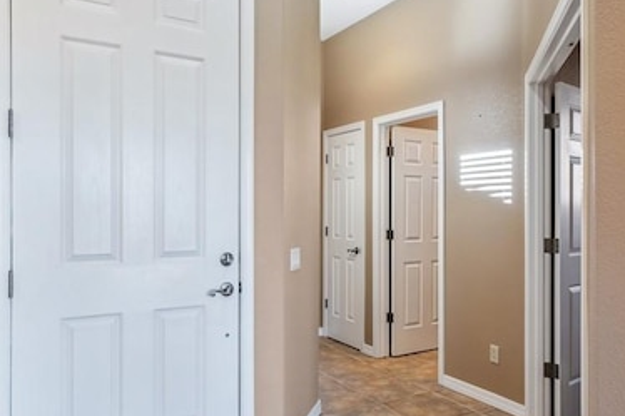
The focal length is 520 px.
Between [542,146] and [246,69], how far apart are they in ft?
5.73

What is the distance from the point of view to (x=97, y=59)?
2.10 metres

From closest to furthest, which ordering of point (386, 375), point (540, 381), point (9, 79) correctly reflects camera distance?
point (9, 79)
point (540, 381)
point (386, 375)

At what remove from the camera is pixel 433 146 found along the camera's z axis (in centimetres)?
469

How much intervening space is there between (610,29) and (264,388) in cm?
204

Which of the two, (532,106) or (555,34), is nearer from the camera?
(555,34)

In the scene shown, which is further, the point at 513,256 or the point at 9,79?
the point at 513,256

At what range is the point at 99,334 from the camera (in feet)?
6.98

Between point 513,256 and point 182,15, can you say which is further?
point 513,256

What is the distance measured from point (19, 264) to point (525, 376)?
267cm

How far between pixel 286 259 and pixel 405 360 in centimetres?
225

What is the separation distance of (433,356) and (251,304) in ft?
8.45

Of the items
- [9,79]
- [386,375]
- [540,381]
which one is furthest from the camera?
[386,375]

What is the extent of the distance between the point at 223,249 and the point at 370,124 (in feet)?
8.22

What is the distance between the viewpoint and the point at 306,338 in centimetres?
293

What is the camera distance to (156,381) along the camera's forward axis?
7.30 feet

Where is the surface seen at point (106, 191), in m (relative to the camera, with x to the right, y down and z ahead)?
(-0.82, -0.07, 2.13)

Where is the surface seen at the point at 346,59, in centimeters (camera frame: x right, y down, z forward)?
(34, -141, 485)

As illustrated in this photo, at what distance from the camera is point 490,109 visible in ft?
10.9

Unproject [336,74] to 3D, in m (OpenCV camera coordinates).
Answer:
(0.25, -1.30, 4.99)

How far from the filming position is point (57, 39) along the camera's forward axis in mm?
2027

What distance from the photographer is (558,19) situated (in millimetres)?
2019

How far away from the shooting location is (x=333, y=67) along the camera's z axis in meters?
5.05
